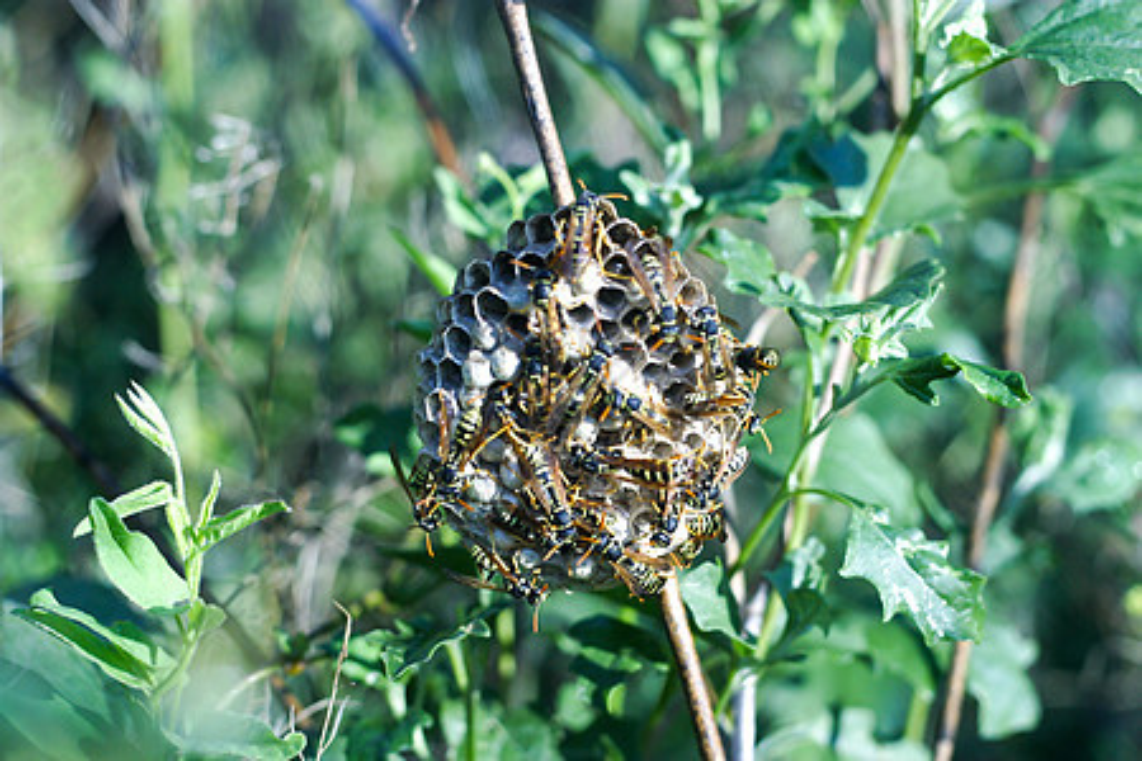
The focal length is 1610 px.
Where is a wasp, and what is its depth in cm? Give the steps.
Location: (544, 483)
Edge pixels: (508, 419), (569, 541)
Size in the image = √((569 - 508)² + (541 - 419)²) = 136 px
Actual size ≈ 2.1 cm
Distance from the camera = focal length · actual size / size in the image = 1610 · 2.1 / 136 = 24.9 cm
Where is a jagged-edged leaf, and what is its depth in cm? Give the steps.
Location: (912, 577)
Edge pixels: (836, 495), (978, 632)
Size in the image = √((978 - 836)² + (632 - 495)²) = 197 px
Actual size ≈ 3.1 cm
Distance from the camera = focal length · actual size / size in the image = 1610 · 3.1 / 197 = 25.3 cm
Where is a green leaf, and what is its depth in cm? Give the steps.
Location: (950, 369)
Edge pixels: (869, 376), (1026, 386)
Size in the image = √((1026 - 869)² + (386 - 376)²) = 157 px
Actual size ≈ 2.4 cm
Distance from the camera = focal length · actual size / size in the image = 1610 · 2.4 / 157 = 24.6 cm
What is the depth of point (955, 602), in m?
0.255
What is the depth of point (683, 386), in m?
0.257
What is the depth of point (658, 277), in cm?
25.0
